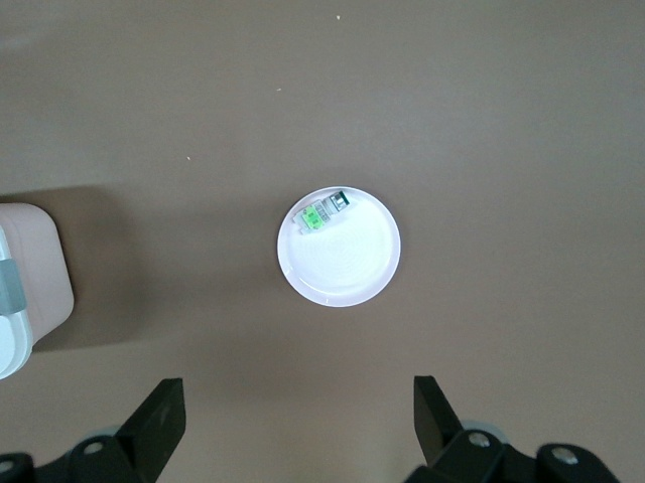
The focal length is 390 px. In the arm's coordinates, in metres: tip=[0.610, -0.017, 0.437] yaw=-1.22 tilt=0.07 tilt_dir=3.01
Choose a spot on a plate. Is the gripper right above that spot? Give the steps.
Plate: at (339, 266)
Spot straight below the gripper: (323, 231)
Error right in the image ≈ 0.023 m
Error up in the image ≈ -0.054 m
Image right, in the arm's axes = (cos(yaw), sin(yaw)) = (cos(-1.22), sin(-1.22)) = (0.344, -0.939)
Image up, in the arm's axes = (-sin(yaw), cos(yaw)) = (0.939, 0.344)
Move = error right × image right + error up × image up = 0.023 × (0.344, -0.939) + (-0.054) × (0.939, 0.344) = (-0.043, -0.040) m
Target = tip + move = (0.610, -0.017) + (-0.043, -0.040) = (0.567, -0.057) m
Distance to move = √((-0.043)² + (-0.040)²) = 0.059 m
Lined up (within 0.02 m)? 0.059 ≥ 0.02, so no
